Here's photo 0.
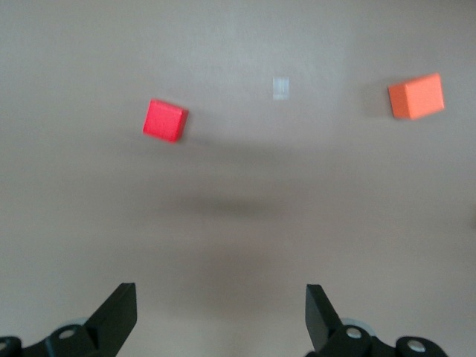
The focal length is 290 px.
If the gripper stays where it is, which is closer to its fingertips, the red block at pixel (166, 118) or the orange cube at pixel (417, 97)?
the red block
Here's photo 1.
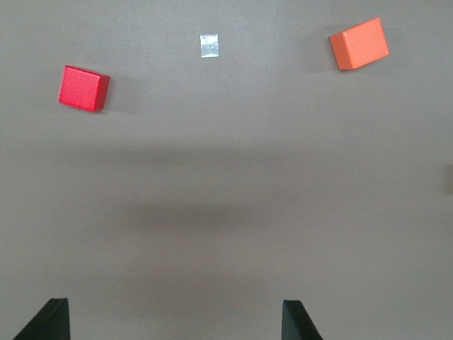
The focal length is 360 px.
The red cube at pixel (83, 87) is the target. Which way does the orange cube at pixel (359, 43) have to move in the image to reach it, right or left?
left
